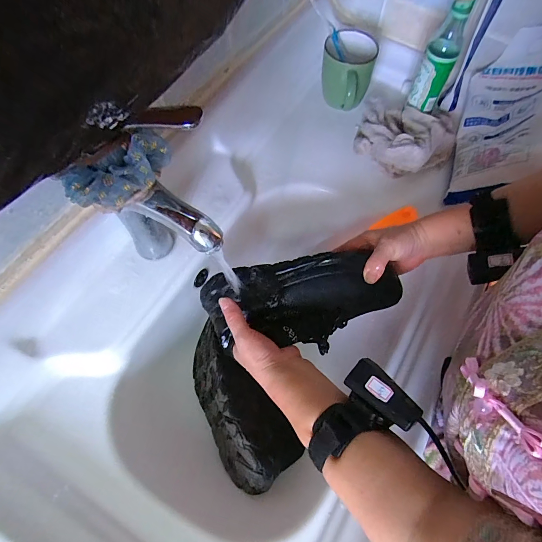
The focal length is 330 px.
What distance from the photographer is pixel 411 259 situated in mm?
412

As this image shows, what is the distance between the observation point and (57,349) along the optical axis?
0.403 metres

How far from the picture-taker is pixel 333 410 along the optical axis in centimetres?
29.1

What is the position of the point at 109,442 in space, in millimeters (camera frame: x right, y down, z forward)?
(-186, 202, 389)

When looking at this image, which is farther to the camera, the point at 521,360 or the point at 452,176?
the point at 452,176

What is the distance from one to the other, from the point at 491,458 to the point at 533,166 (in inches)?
17.12

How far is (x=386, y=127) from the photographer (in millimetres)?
551

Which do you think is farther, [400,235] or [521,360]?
[400,235]

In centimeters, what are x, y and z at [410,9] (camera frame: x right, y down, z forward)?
(24.0, -43.8, 59.4)

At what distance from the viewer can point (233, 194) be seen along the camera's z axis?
0.520 m

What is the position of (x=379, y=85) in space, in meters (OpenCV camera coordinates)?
(0.210, -0.348, 0.658)

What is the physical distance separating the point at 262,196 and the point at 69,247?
28.0 cm

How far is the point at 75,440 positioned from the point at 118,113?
14.19 inches

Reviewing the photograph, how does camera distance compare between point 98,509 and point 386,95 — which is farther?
point 386,95

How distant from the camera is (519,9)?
20.26 inches

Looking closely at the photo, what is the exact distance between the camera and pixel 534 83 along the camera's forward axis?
533mm

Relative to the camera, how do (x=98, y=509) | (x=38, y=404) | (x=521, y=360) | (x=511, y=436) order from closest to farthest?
(x=511, y=436)
(x=521, y=360)
(x=98, y=509)
(x=38, y=404)

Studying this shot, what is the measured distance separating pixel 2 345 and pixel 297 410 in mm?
330

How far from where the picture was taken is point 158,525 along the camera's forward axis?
0.341 meters

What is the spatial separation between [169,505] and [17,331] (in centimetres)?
25.5

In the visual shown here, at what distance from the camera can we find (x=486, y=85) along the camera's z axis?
1.861 ft

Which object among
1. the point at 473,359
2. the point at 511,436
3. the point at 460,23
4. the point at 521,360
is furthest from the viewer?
the point at 460,23

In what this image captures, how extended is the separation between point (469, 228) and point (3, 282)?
512 millimetres
